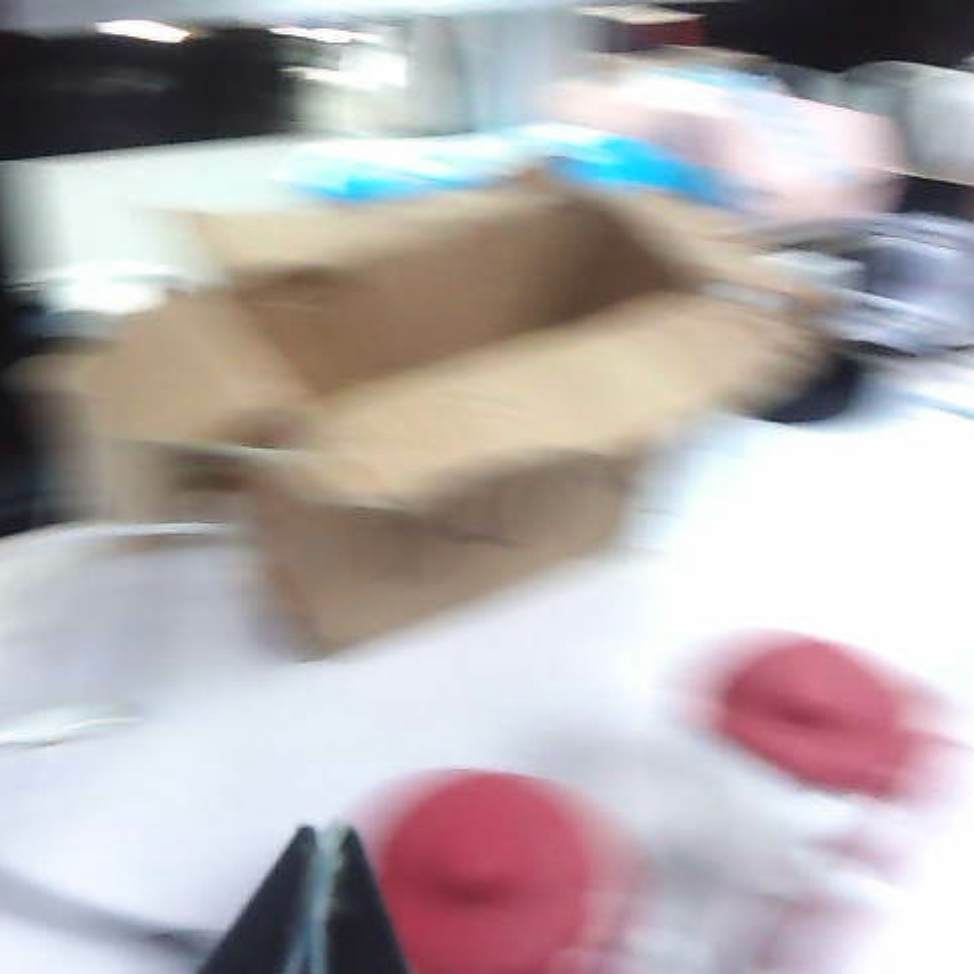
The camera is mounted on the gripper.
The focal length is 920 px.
the red-capped doll at x=490, y=863 side-to-side offset: 2.4 cm right
the paper box at x=445, y=427 left/right of gripper: Right
depth reading for the paper box at x=445, y=427: 29.5 cm
